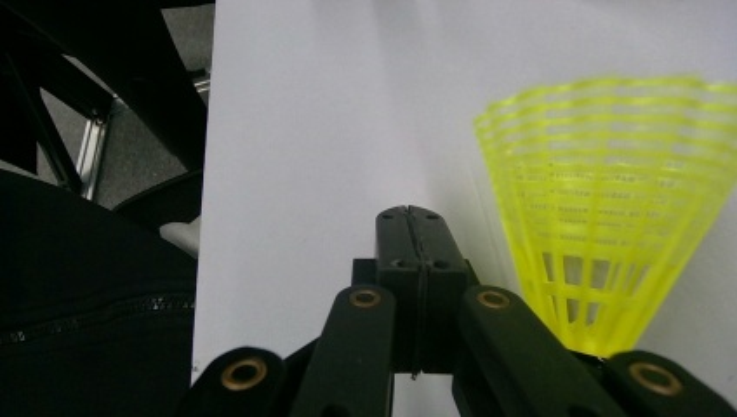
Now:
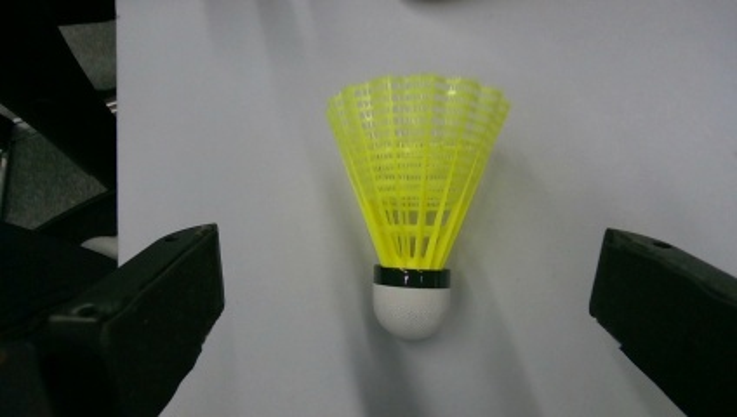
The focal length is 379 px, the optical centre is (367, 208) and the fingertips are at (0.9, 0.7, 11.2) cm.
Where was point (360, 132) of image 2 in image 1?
[539, 156]
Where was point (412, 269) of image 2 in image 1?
[588, 354]
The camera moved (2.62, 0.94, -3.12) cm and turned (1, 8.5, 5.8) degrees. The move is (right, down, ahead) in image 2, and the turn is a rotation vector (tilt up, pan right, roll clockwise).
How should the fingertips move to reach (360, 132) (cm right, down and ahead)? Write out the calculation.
Match in image 1: (539, 156)
Lens distortion: small
Corrected for the turn = (539, 156) rotated by (-1, -8.5, -5.8) degrees = (469, 152)
Shift in x = 469 - 360 = 109 px
Pixels from centre = 469 - 367 = 102 px
Depth = (focal length × move right - pixels from centre × move ahead) / shift = (379 × 2.62 - 102 × (-3.12)) / 109 = (992.98 - (-318.24)) / 109 = 1311.22 / 109 = 12.0 cm
Right of the camera = (x - centre x) × depth / focal length = (360 - 367) × 12.0 / 379 = -0.2 cm
Down from the camera = (y - centre y) × depth / focal length = (132 - 208) × 12.0 / 379 = -2.4 cm
From the fingertips = (right, down, depth) - fingertips = (-0.2, -2.4, 12.0) - (0.9, 0.7, 11.2) = (-1.1, -3.1, 0.8) cm
Is that point where the fingertips would close? no
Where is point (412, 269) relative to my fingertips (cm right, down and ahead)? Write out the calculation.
Match in image 1: (588, 354)
Lens distortion: small
Corrected for the turn = (588, 354) rotated by (-1, -8.5, -5.8) degrees = (532, 332)
Shift in x = 532 - 412 = 120 px
Pixels from centre = 532 - 367 = 165 px
Depth = (focal length × move right - pixels from centre × move ahead) / shift = (379 × 2.62 - 165 × (-3.12)) / 120 = (992.98 - (-514.8)) / 120 = 1507.78 / 120 = 12.6 cm
Right of the camera = (x - centre x) × depth / focal length = (412 - 367) × 12.6 / 379 = 1.5 cm
Down from the camera = (y - centre y) × depth / focal length = (269 - 208) × 12.6 / 379 = 2.0 cm
From the fingertips = (right, down, depth) - fingertips = (1.5, 2.0, 12.6) - (0.9, 0.7, 11.2) = (0.6, 1.3, 1.4) cm
Is that point where the fingertips would close? maybe
